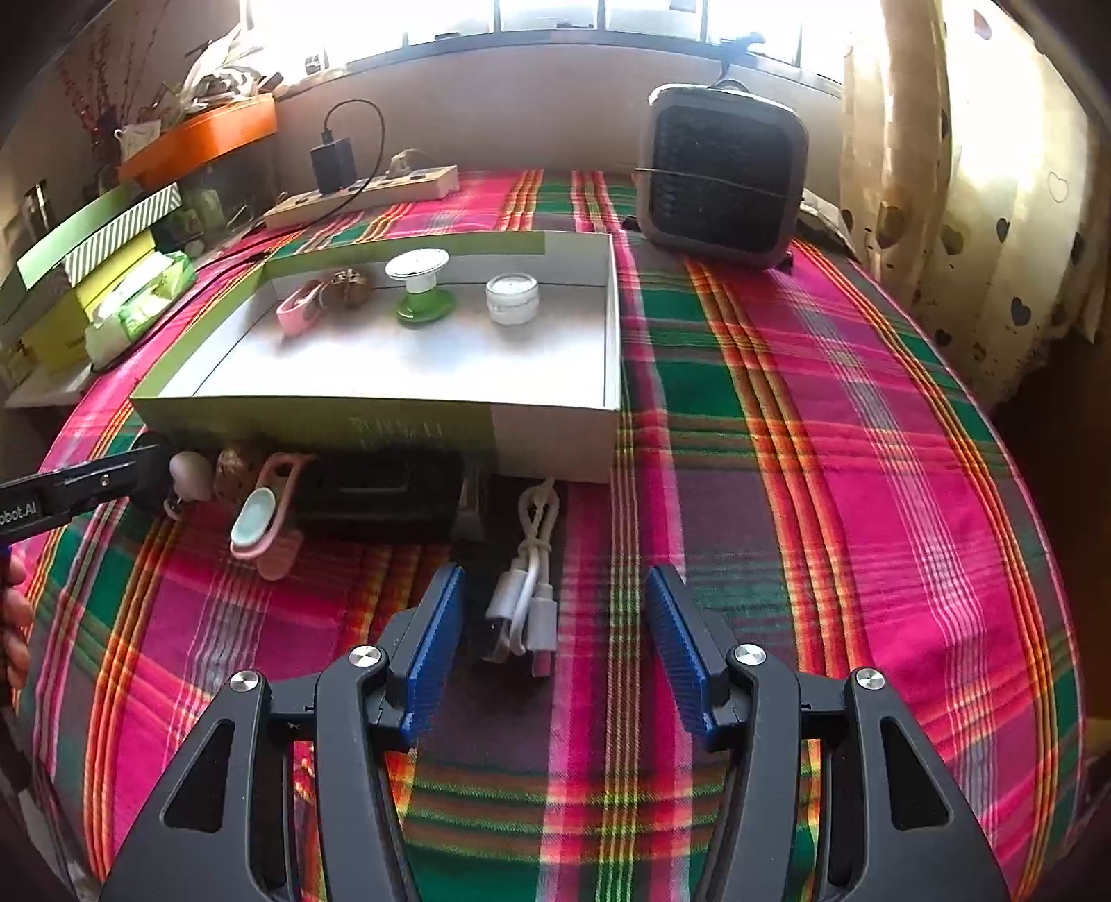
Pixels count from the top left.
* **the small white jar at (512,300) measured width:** 2.7 cm
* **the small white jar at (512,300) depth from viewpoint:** 20.0 cm
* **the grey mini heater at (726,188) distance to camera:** 22.3 cm
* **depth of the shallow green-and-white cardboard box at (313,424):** 13.4 cm
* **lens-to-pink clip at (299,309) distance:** 20.7 cm
